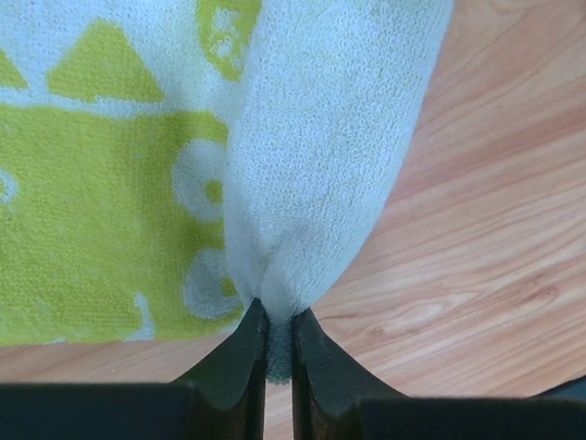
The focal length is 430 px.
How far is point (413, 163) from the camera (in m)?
0.142
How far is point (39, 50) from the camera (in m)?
0.103
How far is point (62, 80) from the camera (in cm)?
10.6
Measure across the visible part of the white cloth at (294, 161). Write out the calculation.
Actual size ≈ 4.6 cm
Edges: (228, 140), (388, 192)
Size in pixels = √((388 − 228)² + (192 − 140)²) = 168 px
